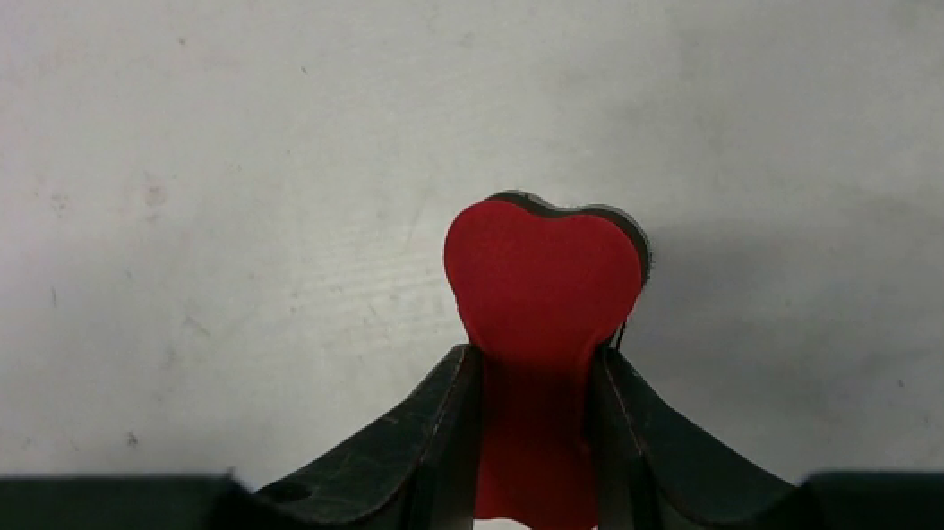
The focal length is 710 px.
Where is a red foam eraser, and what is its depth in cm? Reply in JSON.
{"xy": [547, 282], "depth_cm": 13.5}
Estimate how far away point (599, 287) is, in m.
0.134
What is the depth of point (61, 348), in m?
0.242
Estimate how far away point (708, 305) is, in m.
0.207
